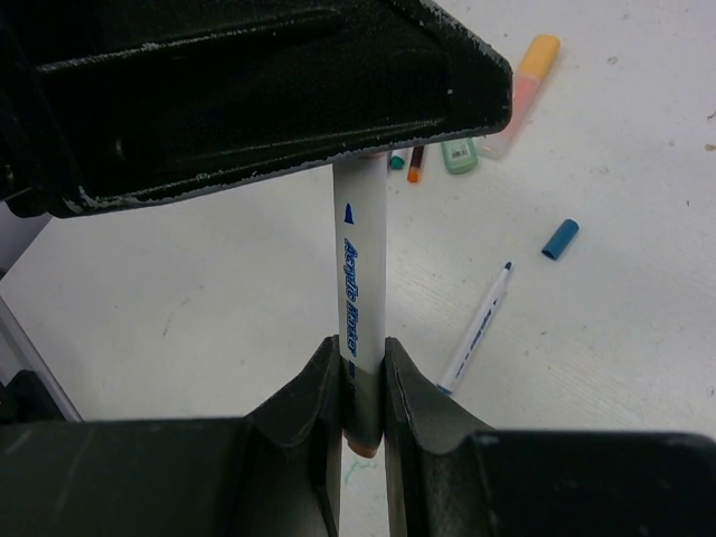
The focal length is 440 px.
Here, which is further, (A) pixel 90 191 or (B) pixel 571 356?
(B) pixel 571 356

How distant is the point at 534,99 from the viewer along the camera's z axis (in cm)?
37.4

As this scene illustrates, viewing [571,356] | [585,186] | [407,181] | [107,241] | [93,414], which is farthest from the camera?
[107,241]

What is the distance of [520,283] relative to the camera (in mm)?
327

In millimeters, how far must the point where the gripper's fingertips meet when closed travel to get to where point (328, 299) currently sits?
229

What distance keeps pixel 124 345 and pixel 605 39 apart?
1.722 ft

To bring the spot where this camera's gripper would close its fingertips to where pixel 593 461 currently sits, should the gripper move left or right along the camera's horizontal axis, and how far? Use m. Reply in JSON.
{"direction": "right", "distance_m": 0.018}

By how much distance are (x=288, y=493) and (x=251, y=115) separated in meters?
0.062

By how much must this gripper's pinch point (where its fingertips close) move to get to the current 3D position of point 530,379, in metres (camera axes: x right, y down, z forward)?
(0.115, 0.054, 0.154)

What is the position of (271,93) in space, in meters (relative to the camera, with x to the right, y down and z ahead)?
(-0.017, -0.032, 0.077)

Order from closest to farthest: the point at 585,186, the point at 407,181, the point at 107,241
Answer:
the point at 585,186, the point at 407,181, the point at 107,241

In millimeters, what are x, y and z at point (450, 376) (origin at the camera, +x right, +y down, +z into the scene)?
(59, 71, 312)

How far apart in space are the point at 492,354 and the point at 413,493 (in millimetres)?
278

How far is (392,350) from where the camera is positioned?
129mm

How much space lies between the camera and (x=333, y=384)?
0.104m

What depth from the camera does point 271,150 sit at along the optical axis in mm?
80

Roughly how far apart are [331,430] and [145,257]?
44.4 cm

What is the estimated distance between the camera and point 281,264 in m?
0.404

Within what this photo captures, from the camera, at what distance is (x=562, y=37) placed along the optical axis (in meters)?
0.386

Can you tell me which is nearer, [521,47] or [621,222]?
[621,222]

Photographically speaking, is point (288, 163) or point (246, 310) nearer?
point (288, 163)

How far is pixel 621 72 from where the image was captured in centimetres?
35.6

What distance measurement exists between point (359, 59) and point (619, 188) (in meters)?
0.316

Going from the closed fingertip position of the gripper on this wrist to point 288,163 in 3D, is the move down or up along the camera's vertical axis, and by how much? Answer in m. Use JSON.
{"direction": "up", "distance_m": 0.038}

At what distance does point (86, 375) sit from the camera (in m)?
0.438

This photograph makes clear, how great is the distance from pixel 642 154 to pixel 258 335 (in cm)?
34.1

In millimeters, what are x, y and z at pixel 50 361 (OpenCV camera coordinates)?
(-335, 92, 461)
